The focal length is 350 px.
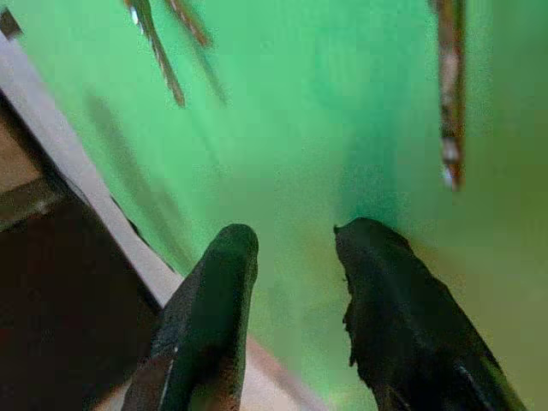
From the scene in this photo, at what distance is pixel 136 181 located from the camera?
27.8 centimetres

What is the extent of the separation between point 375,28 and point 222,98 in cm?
6.2

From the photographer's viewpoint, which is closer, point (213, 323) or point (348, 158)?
point (213, 323)

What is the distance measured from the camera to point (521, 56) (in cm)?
5.3

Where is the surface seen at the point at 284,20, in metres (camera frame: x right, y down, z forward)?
(0.003, -0.042, 0.081)

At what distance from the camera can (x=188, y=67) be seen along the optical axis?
120 mm

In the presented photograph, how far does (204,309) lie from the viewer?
64 millimetres

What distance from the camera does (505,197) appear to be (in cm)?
6.4

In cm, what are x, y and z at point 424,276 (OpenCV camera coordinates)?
(3.2, 1.6, 7.2)

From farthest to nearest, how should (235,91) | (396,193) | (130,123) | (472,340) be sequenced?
1. (130,123)
2. (235,91)
3. (396,193)
4. (472,340)

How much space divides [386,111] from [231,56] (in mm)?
51

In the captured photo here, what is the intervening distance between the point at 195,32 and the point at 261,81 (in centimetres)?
2.8

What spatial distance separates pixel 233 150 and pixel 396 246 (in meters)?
0.07

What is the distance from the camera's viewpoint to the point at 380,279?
0.07 m

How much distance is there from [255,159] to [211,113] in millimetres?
24

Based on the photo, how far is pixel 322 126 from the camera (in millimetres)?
91

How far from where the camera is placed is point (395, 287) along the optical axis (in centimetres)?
7.0

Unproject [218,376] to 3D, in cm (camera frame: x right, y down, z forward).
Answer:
(-1.0, 3.1, 6.0)

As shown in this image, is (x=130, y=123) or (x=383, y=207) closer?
(x=383, y=207)

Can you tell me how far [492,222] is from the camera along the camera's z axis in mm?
68

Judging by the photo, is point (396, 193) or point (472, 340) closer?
point (472, 340)

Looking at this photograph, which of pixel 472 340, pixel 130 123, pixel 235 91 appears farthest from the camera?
pixel 130 123

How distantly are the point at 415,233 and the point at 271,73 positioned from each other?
5.7cm
